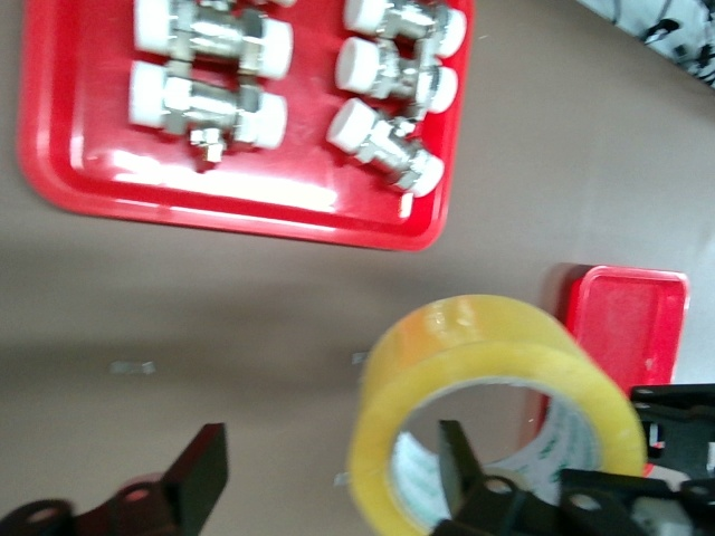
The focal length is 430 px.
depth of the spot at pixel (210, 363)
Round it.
about 37 cm
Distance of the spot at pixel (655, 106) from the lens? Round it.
about 62 cm
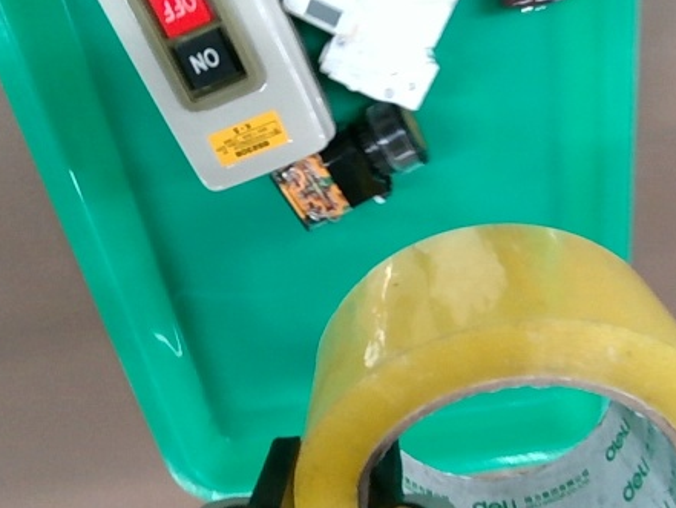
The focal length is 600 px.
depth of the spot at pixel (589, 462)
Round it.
about 18 cm
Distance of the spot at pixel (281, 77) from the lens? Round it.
about 23 cm
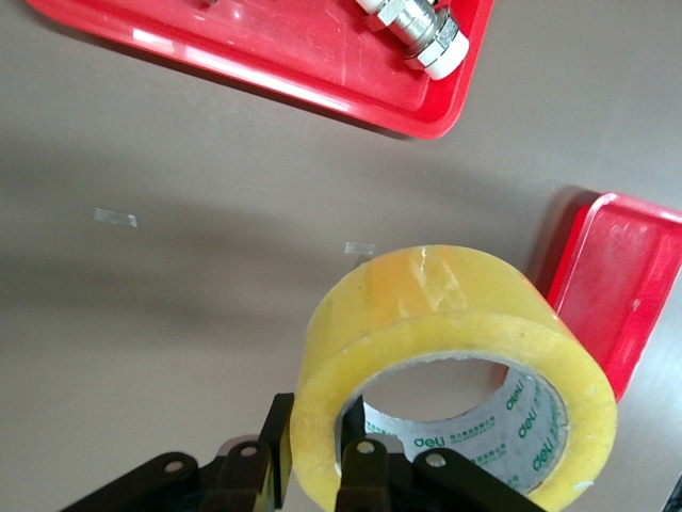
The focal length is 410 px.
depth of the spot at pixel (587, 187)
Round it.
about 53 cm
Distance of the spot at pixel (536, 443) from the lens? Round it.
about 16 cm
